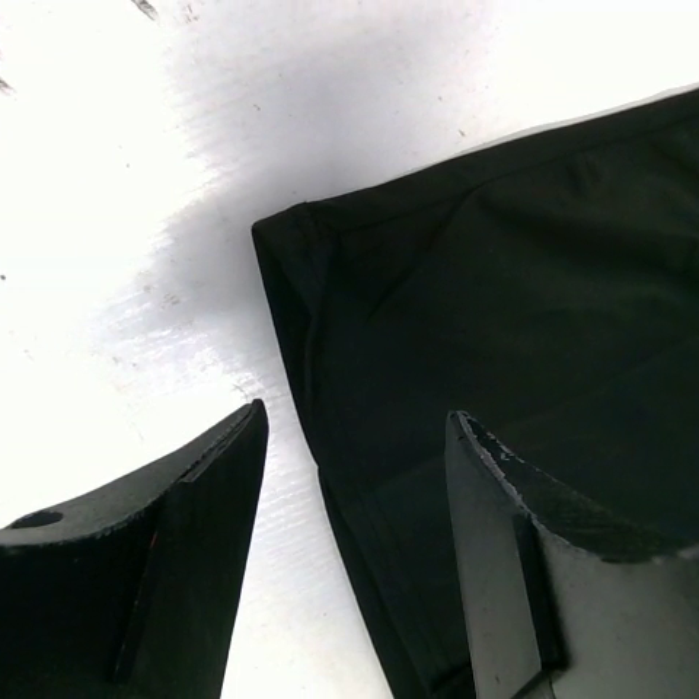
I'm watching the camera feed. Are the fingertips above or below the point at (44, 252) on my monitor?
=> In the 2D image, the fingertips are below the point at (44, 252).
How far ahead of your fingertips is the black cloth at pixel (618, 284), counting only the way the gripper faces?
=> The black cloth at pixel (618, 284): 3.4 inches.
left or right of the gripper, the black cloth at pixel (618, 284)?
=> Right.
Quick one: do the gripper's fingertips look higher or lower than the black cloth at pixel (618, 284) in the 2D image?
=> In the 2D image, the gripper's fingertips appear lower than the black cloth at pixel (618, 284).
